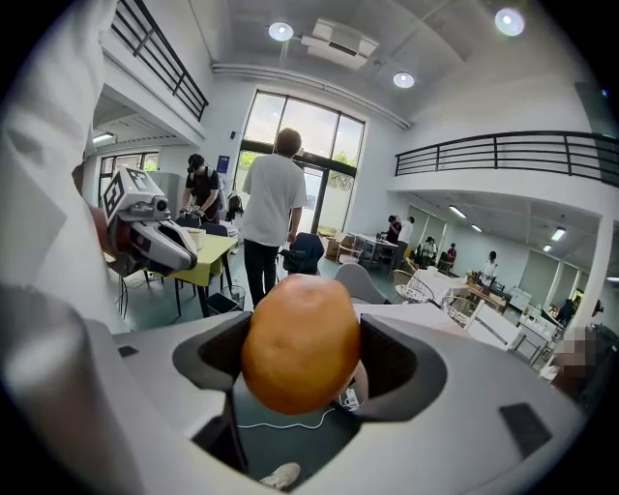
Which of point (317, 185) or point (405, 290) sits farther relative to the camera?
point (317, 185)

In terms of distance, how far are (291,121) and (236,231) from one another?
11.375ft

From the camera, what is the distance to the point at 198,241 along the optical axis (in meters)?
0.844

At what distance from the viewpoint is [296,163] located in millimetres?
3803

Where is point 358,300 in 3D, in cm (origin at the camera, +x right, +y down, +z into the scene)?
(39.0, 42.2, 108.3)

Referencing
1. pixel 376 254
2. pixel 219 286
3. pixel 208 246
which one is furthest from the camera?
pixel 376 254

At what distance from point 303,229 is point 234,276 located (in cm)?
269.5

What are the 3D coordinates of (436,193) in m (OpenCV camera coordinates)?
(3.747, -1.554, 3.347)

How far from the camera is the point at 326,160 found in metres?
3.912

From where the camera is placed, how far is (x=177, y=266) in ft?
0.544

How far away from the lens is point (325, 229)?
454.5cm

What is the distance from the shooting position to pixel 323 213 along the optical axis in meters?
4.404

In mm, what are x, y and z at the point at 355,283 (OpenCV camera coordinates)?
(363, 289, 1094)

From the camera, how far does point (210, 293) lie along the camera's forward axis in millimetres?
1550

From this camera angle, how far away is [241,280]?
2.003 meters

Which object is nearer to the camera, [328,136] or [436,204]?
[328,136]

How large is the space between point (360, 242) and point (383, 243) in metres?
0.603

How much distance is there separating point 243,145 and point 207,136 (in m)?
1.009

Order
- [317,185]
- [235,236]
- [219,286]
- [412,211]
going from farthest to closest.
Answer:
1. [412,211]
2. [317,185]
3. [235,236]
4. [219,286]

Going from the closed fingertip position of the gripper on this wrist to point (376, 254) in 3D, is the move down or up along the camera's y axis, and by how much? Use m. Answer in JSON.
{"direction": "down", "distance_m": 0.153}

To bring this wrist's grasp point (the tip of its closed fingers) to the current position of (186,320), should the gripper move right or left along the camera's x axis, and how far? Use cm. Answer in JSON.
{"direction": "left", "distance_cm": 112.3}

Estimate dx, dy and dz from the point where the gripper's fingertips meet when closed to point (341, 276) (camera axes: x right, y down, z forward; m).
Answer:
(0.256, 0.176, 0.970)

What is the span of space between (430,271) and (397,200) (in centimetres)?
354.9

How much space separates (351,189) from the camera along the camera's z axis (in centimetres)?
437.9

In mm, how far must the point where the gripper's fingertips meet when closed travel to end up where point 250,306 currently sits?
1684

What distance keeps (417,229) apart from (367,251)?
331.0 cm

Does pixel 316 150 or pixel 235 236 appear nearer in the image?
pixel 235 236
